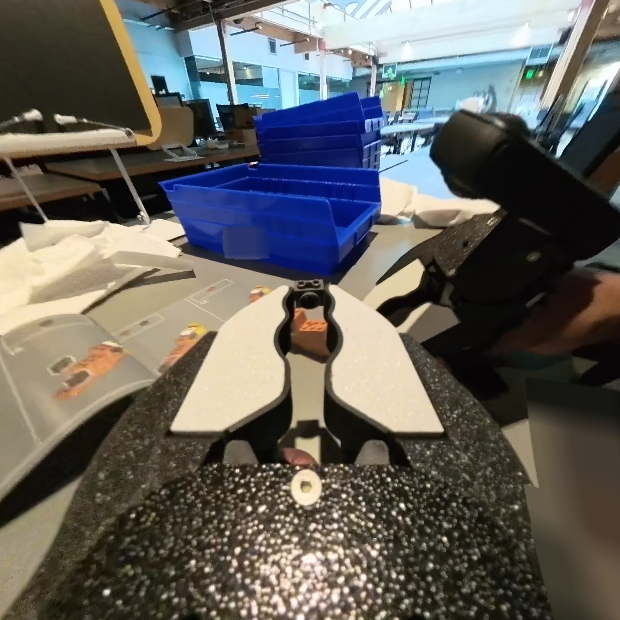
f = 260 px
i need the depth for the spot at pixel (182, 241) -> 47.2 centimetres
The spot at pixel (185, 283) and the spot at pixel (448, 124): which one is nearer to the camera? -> The spot at pixel (448, 124)
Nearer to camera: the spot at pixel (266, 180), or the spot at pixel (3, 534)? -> The spot at pixel (3, 534)
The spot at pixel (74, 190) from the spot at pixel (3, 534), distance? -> 165.8 centimetres
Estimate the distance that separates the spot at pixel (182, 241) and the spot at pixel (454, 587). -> 52.8 centimetres
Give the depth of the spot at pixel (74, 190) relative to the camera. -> 127.0 centimetres
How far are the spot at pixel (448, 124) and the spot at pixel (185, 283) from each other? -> 33.3 centimetres
